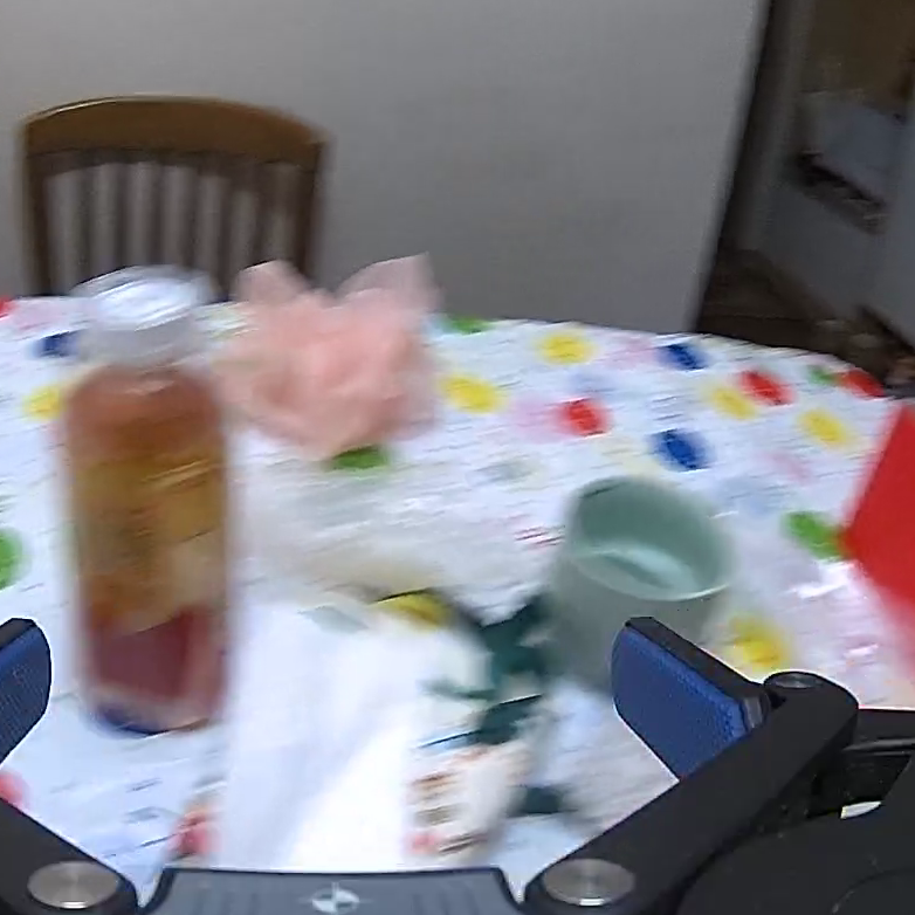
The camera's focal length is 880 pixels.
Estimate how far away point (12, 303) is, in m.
0.665
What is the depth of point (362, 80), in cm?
122.2
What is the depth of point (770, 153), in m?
2.847
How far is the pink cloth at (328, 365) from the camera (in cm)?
52.4
